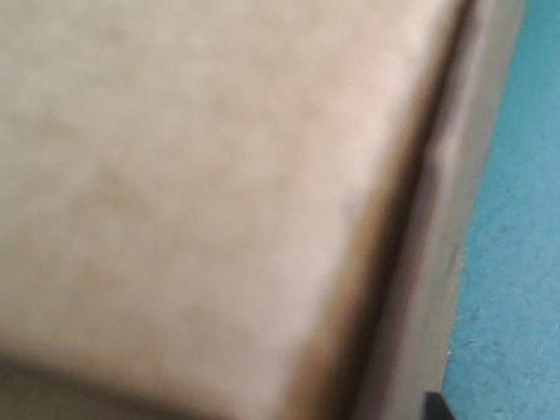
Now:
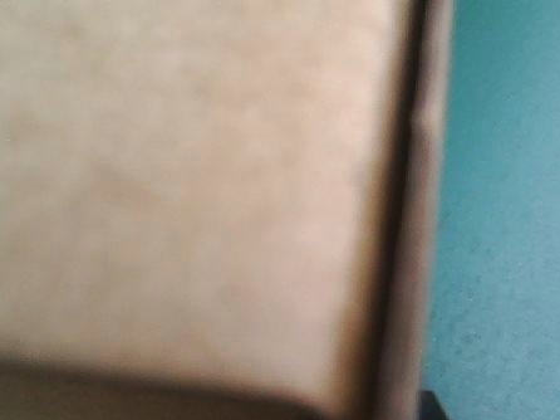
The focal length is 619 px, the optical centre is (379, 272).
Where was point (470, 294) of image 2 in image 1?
[508, 190]
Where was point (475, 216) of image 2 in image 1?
[516, 120]
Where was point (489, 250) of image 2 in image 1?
[528, 151]
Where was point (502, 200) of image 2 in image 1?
[543, 107]
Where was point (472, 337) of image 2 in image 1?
[509, 227]
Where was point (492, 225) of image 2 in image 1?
[533, 129]
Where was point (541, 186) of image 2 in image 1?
out of view
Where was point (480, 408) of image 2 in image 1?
[513, 289]
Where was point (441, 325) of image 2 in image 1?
[479, 215]
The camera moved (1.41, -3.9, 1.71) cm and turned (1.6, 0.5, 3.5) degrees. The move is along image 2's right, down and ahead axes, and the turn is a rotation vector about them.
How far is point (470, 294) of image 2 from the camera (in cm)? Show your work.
Match in image 1: (508, 190)
Lens distortion: small
With the camera's turn undone = (508, 190) rotated by (-1.6, -0.5, -3.5) degrees = (497, 200)
Disparity in y = 200 - 294 = -94 px
Pixels from centre = 200 - 272 = -72 px
Depth = (focal length * move down - pixels from centre * move ahead) / disparity = (619 * (-3.9) - (-72) * 1.71) / (-94) = (-2414.1 - (-123.12)) / (-94) = -2290.98 / (-94) = 24.4 cm
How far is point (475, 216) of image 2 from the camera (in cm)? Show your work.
Match in image 1: (516, 120)
Lens distortion: small
With the camera's turn undone = (516, 120) rotated by (-1.6, -0.5, -3.5) degrees = (501, 131)
Disparity in y = 131 - 216 = -85 px
Pixels from centre = 131 - 272 = -141 px
Depth = (focal length * move down - pixels from centre * move ahead) / disparity = (619 * (-3.9) - (-141) * 1.71) / (-85) = (-2414.1 - (-241.11)) / (-85) = -2172.99 / (-85) = 25.6 cm
